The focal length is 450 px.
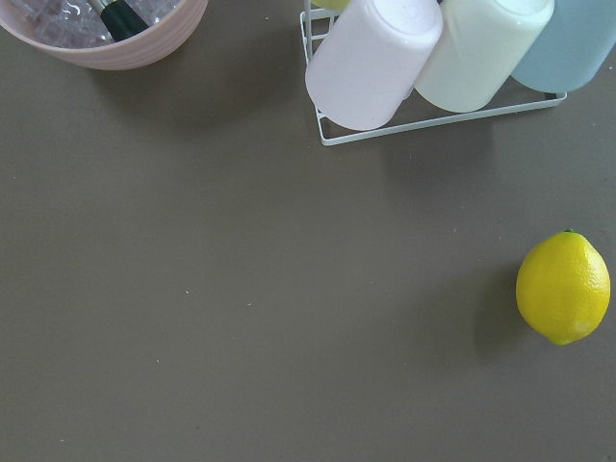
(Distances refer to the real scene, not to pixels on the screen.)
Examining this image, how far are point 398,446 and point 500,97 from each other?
0.330 metres

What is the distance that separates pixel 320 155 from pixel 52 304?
28.3 centimetres

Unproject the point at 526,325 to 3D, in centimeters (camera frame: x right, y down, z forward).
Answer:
(19.1, 8.1, 39.4)

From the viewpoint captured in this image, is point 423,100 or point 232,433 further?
point 423,100

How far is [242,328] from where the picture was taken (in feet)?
1.320

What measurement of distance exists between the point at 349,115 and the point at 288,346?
207 mm

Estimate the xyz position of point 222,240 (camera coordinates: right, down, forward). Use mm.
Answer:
(-79, 6, 414)

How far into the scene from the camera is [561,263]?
34.7 cm

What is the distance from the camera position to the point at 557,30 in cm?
29.0

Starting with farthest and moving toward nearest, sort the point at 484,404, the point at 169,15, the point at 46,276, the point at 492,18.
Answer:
the point at 46,276, the point at 484,404, the point at 169,15, the point at 492,18

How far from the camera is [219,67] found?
1.436ft

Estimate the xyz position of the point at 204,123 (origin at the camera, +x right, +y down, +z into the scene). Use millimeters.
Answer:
(-100, -106, 430)

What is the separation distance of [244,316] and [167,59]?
0.859 feet

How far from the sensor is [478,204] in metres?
0.411

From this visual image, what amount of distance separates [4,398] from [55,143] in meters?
0.240

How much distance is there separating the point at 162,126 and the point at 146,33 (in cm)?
9.8

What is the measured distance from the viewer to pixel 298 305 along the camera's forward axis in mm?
404

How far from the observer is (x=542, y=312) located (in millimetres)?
351

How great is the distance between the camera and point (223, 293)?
0.408 m

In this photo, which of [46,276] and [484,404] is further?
[46,276]

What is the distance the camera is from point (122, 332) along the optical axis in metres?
0.406

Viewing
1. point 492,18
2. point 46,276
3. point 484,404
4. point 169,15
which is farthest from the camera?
point 46,276

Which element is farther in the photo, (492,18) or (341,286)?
(341,286)
